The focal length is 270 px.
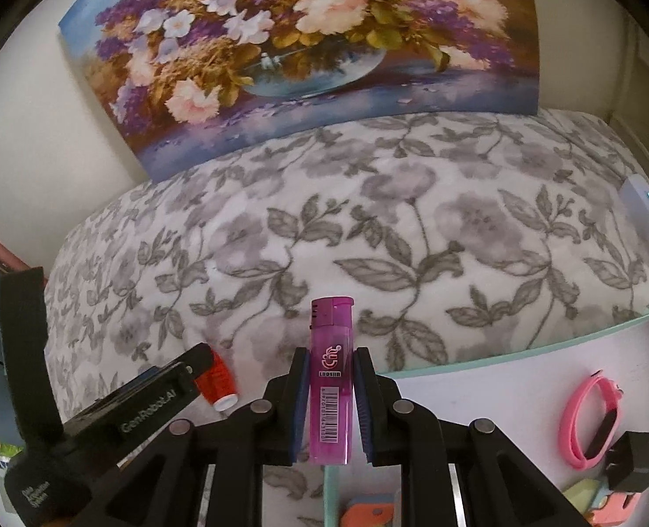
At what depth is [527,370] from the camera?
12.6 centimetres

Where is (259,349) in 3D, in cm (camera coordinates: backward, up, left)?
(-19.0, -6.4, 4.9)

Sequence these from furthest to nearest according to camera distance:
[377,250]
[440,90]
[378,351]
[440,90] > [377,250] > [378,351]

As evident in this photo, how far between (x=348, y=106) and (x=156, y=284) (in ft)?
0.990

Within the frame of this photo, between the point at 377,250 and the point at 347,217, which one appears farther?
the point at 347,217

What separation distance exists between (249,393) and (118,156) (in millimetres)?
540

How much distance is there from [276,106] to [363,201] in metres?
0.179

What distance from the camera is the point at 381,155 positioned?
25.3 cm

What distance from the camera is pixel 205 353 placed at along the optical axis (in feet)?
0.564

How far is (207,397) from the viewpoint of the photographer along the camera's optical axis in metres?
0.163

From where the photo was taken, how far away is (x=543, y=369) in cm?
12.2

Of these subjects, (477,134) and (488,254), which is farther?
(477,134)

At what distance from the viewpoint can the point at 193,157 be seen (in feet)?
1.146

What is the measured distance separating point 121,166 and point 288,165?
0.425 metres

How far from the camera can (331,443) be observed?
104 millimetres

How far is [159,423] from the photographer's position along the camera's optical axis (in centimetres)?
8.9

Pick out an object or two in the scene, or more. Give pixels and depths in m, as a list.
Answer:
- purple lighter (331, 379): 0.114 m
- mint-rimmed tray (521, 357): 0.118 m

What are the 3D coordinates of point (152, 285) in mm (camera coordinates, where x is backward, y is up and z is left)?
(-263, -22, 197)
